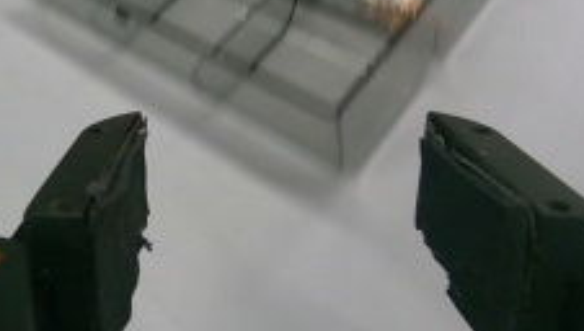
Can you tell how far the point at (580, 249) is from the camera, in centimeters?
Maybe 7.5 centimeters.
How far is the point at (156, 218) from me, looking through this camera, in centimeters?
19.9 centimeters.
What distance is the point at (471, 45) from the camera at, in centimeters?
I'd say 22.4 centimeters.
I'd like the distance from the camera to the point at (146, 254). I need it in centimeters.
Close to 19.3 centimeters.
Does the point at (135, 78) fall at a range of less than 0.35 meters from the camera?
yes
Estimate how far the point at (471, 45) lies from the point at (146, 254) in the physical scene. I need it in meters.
Approximately 0.147 meters.
